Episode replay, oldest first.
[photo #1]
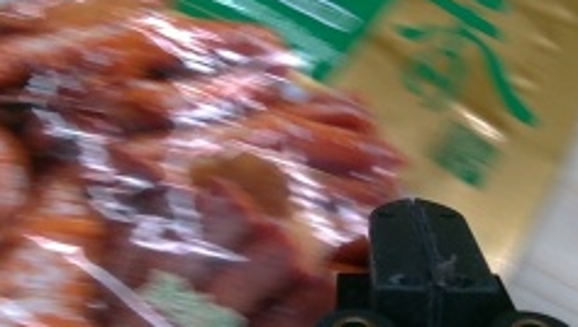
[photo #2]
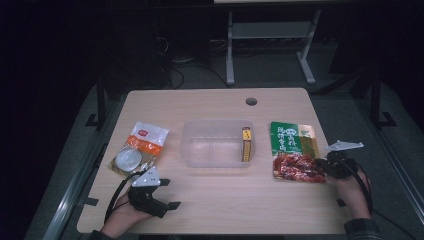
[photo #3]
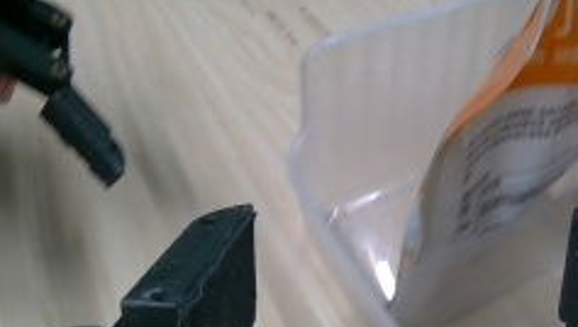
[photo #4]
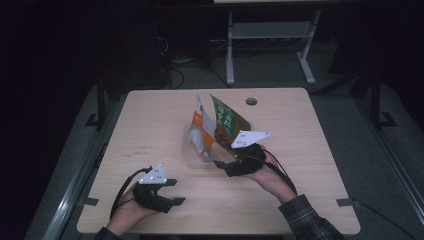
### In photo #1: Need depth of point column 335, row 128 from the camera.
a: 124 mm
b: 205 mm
a: 124 mm

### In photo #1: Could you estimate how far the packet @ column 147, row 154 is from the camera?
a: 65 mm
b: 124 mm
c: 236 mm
b: 124 mm

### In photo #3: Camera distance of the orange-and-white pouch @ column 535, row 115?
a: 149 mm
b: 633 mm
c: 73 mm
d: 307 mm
a: 149 mm

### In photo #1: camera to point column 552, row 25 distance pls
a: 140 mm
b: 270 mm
a: 140 mm

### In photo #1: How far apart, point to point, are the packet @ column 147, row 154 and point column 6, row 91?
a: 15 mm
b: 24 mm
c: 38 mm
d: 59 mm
c: 38 mm

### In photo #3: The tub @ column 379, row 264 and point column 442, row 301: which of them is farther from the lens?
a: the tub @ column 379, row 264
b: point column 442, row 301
a: the tub @ column 379, row 264

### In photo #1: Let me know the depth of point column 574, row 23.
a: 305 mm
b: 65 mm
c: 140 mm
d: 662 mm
c: 140 mm

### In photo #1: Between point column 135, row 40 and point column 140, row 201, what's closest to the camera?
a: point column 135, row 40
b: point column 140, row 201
b: point column 140, row 201

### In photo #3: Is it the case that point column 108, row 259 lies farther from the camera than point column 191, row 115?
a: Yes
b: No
b: No

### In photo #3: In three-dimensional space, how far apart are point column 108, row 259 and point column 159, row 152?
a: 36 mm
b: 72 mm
b: 72 mm

